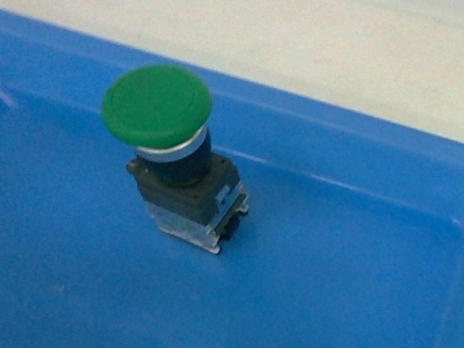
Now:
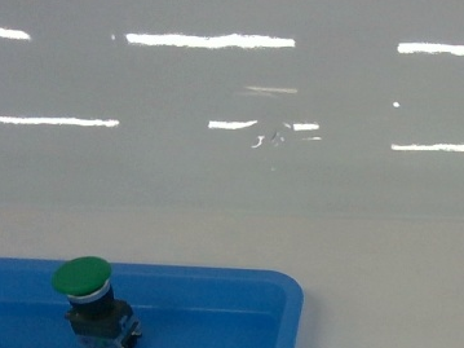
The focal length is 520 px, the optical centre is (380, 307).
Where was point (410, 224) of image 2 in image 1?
out of view
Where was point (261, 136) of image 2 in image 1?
out of view
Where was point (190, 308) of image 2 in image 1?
[330, 180]
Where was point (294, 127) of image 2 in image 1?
out of view
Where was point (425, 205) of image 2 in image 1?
out of view
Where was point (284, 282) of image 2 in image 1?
out of view
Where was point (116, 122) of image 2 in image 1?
out of view
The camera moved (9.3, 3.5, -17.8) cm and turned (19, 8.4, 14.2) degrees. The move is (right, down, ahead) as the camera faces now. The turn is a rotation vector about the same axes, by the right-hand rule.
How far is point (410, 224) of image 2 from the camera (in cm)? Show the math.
Match in image 1: out of view, so can't triangulate
Estimated depth ≈ 56.2 cm
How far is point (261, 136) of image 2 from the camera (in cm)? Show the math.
Match in image 1: out of view, so can't triangulate
Estimated depth ≈ 54.9 cm
